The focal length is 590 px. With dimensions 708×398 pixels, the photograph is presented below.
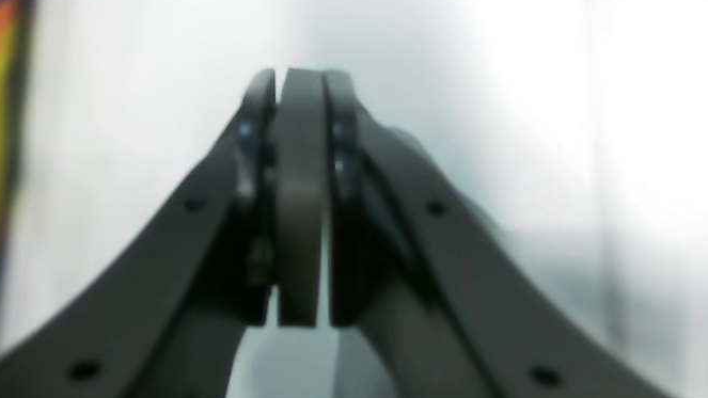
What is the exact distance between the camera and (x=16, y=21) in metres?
0.20

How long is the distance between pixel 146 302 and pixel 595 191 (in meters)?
0.13

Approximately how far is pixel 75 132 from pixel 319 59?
0.10m

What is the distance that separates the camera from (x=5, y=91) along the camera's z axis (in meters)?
0.21

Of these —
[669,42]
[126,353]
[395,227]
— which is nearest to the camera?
[126,353]

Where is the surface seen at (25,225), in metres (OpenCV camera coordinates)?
(-0.129, 0.011, 0.221)

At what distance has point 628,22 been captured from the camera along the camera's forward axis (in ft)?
0.51

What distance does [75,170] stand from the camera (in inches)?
8.30

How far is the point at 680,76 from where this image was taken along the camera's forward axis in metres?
0.15

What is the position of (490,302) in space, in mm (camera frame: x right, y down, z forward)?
(15, 12, 69)

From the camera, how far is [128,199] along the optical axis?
0.21 metres

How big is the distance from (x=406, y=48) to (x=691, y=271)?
97mm

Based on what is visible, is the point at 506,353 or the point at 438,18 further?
the point at 438,18

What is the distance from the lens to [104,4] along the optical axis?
0.20 m

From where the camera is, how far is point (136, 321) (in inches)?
2.51

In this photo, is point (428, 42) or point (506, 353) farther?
point (428, 42)

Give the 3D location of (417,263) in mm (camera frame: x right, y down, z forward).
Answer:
(8, 8, 77)

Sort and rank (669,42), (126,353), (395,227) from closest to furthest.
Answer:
(126,353)
(395,227)
(669,42)

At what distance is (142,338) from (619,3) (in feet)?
0.48

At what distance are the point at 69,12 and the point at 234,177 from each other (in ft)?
0.51

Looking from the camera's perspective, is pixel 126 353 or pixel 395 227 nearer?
pixel 126 353

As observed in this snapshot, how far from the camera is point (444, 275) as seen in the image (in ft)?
0.24

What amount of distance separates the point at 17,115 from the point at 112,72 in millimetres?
48
